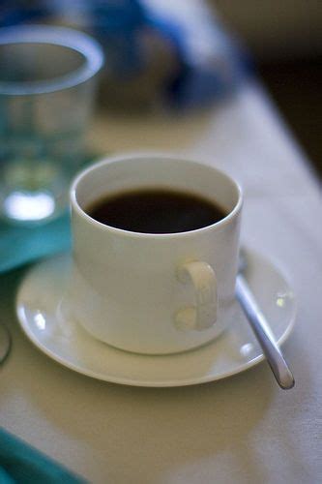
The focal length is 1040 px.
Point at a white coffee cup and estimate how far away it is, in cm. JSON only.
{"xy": [151, 263], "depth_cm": 46.5}
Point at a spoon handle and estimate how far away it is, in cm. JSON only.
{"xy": [263, 334], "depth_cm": 48.7}
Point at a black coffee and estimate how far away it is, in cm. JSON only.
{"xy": [156, 211], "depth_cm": 52.7}
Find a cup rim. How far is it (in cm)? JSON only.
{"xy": [147, 234], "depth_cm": 46.1}
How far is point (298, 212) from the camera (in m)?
0.622
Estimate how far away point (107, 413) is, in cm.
46.9
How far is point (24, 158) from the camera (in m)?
0.638
